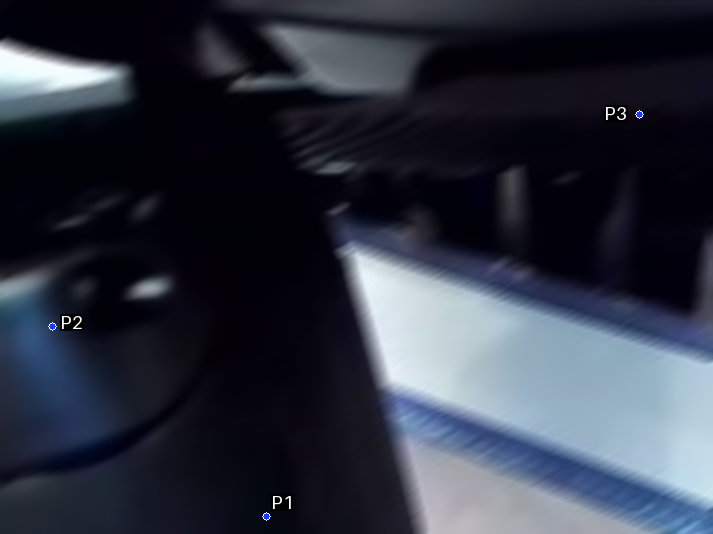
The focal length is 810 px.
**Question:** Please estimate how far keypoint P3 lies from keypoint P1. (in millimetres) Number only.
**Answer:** 42

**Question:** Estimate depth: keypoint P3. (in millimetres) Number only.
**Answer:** 65

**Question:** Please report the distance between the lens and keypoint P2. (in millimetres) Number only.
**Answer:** 47

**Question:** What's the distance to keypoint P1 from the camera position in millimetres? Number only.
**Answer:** 53

